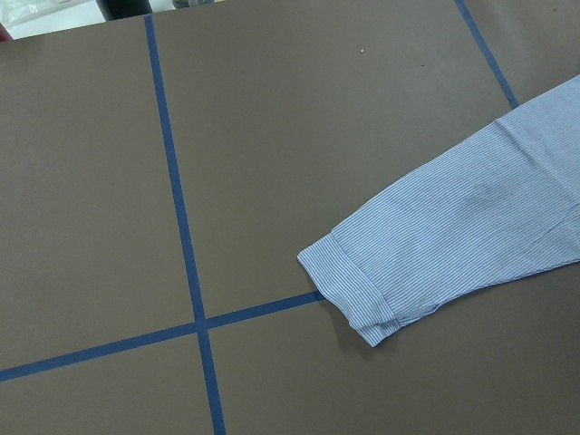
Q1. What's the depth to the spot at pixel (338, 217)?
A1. Approximately 441 mm.

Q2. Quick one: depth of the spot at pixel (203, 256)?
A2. I'd estimate 423 mm.

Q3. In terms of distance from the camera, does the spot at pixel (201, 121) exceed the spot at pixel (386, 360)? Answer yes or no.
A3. yes

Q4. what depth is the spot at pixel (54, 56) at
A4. Roughly 510 mm.

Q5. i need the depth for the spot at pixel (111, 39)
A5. Maybe 521 mm.

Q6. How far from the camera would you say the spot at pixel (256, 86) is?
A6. The depth is 498 mm.

